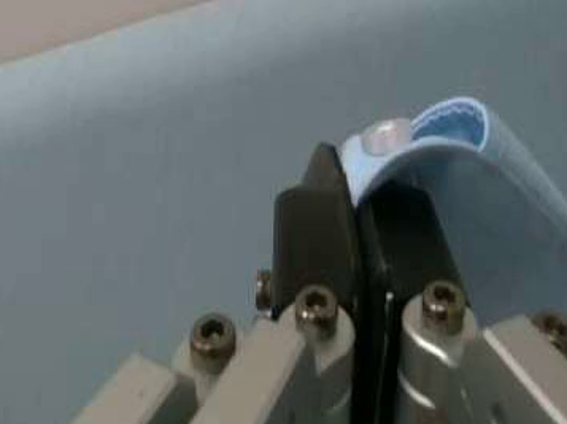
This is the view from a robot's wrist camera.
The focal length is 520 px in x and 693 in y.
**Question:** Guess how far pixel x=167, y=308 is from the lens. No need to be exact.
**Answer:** 55 centimeters.

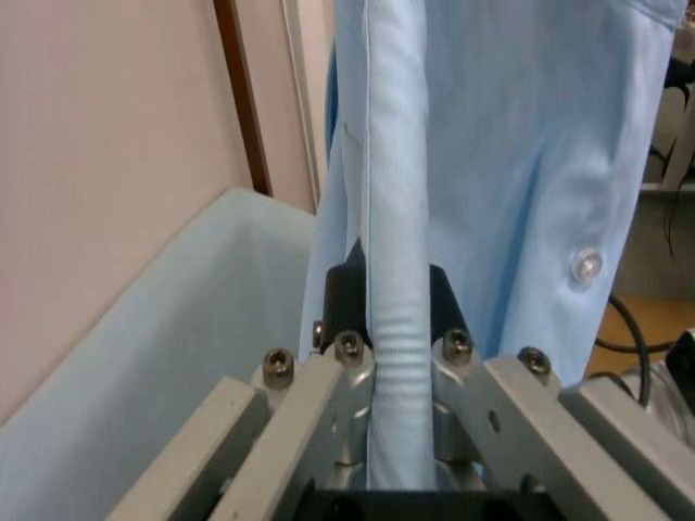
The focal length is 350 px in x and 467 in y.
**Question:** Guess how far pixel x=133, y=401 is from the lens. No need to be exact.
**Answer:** 50 centimeters.

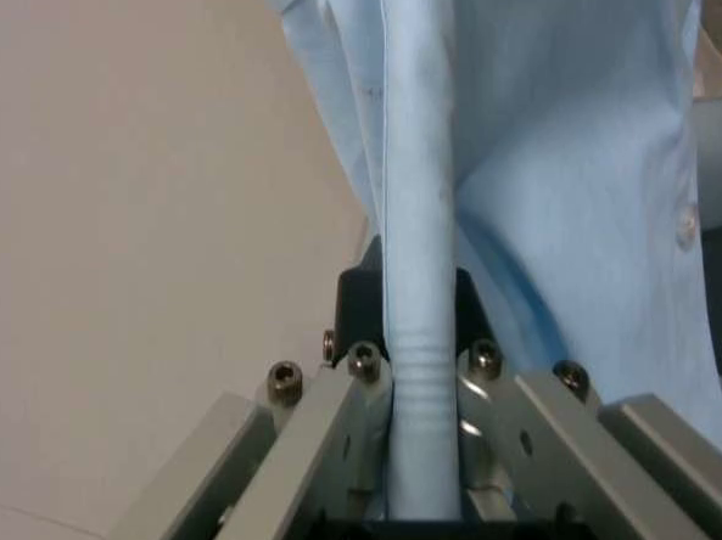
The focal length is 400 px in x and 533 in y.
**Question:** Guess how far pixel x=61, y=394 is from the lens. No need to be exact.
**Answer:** 42 centimeters.

